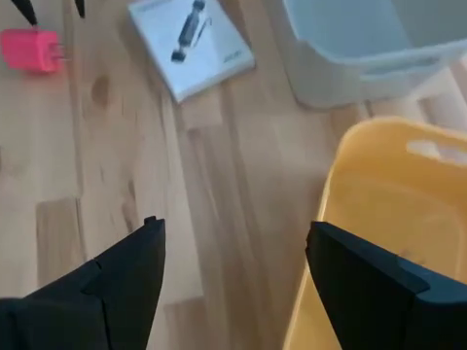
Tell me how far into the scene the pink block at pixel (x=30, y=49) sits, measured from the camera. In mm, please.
Close to 283mm.
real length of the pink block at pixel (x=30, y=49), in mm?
I'd guess 50mm.
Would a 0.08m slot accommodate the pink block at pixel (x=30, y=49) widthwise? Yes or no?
Yes.
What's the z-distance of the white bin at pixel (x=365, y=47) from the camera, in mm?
It's about 299mm away.
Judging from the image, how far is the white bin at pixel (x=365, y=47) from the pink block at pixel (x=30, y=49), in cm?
Estimated: 31.0cm.
